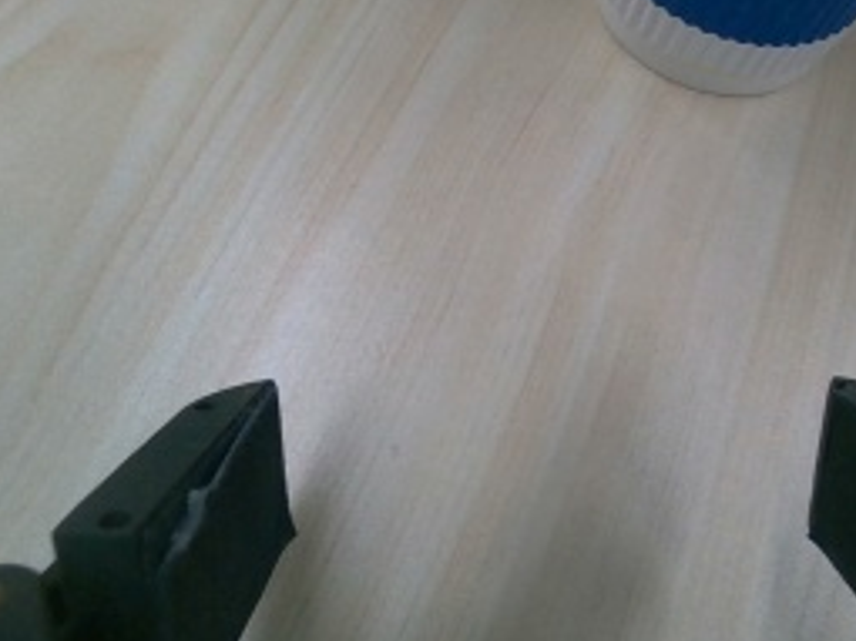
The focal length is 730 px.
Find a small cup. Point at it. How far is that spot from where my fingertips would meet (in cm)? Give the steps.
Where the fingertips would meet: at (543, 424), depth ≈ 11.4 cm
Small cup: at (730, 31), depth ≈ 14.7 cm
Ahead = object depth - fingertip depth = 14.7 - 11.4 = 3.3 cm
Right of the fingertips ≈ 4.1 cm
Down from the fingertips ≈ -7.7 cm
Straight-line distance = √(ahead² + right² + down²) = √(3.3² + 4.1² + (-7.7)²) = 9.3 cm
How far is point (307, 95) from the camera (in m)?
0.148
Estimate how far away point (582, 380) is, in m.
0.133
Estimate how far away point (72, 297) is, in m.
0.126
